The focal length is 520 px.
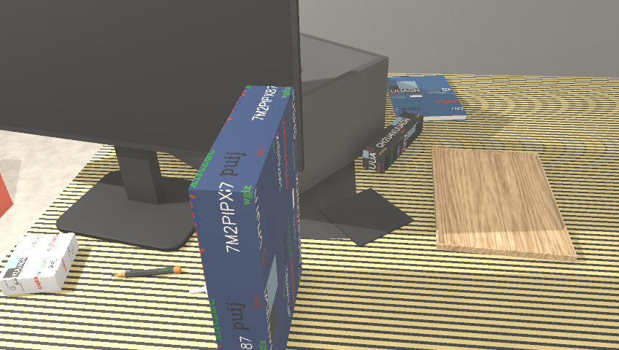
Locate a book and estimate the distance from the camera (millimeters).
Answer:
[425, 98], 1134 millimeters

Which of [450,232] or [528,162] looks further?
[528,162]

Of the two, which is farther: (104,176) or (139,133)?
(104,176)

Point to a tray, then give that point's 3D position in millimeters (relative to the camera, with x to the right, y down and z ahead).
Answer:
(496, 205), at (296, 48, 822)

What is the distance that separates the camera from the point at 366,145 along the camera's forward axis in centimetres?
96.4

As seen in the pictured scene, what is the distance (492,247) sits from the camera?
740mm

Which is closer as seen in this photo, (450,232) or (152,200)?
(450,232)

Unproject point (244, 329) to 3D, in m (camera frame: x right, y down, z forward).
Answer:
(-0.062, 0.147, 0.493)

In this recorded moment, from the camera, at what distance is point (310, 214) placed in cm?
82.0

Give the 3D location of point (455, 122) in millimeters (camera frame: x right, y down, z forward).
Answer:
(299, -108, 1064)

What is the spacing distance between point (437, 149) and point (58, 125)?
641 mm

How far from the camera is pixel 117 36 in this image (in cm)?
67.0

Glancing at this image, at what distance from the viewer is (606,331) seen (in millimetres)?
617

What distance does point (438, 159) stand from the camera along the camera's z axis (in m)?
0.941

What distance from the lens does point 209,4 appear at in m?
0.611

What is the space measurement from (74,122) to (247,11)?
1.136 feet

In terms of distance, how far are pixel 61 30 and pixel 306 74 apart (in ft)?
1.596

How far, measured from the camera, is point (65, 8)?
670mm

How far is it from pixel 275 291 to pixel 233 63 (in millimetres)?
290
